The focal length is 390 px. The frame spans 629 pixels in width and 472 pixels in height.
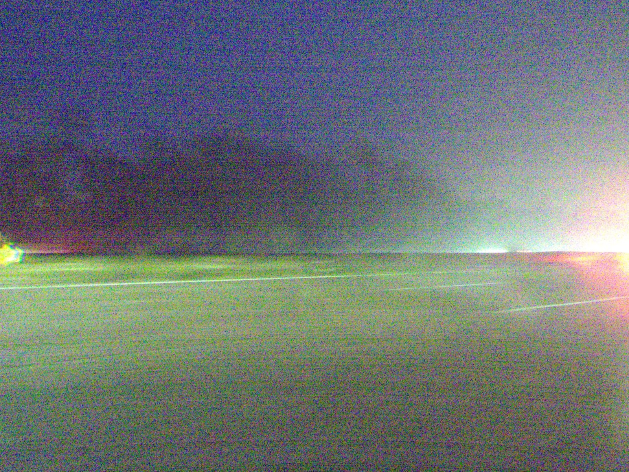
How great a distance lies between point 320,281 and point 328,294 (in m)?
2.83

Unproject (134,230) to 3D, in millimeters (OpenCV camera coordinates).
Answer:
(-17911, -508, 38806)

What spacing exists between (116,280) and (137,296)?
3.22m

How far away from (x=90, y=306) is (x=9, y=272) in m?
5.30

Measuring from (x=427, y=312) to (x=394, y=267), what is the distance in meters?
10.3

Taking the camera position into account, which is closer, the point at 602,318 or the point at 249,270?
the point at 602,318

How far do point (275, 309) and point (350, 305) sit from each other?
1.71 m

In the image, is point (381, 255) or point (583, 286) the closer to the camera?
point (583, 286)

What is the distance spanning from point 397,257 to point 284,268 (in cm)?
608

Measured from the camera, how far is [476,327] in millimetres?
6654

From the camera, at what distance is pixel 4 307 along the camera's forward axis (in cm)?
741

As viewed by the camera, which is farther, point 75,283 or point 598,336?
point 75,283

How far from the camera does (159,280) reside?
39.7 feet

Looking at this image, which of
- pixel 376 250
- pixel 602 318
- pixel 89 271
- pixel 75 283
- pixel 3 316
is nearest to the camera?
pixel 3 316

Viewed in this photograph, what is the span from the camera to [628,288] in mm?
12536

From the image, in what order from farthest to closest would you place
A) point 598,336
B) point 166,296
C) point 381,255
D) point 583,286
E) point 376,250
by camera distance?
point 376,250 > point 381,255 > point 583,286 > point 166,296 > point 598,336

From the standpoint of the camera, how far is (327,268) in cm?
1626

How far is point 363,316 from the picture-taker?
7.39 metres

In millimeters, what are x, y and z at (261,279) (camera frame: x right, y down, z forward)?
(-1759, 1366, 12796)

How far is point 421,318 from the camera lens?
7244 millimetres

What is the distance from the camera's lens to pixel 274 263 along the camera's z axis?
594 inches

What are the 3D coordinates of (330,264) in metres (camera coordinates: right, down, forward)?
(0.67, 1.16, 16.43)

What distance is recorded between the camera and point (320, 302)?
8.77 m
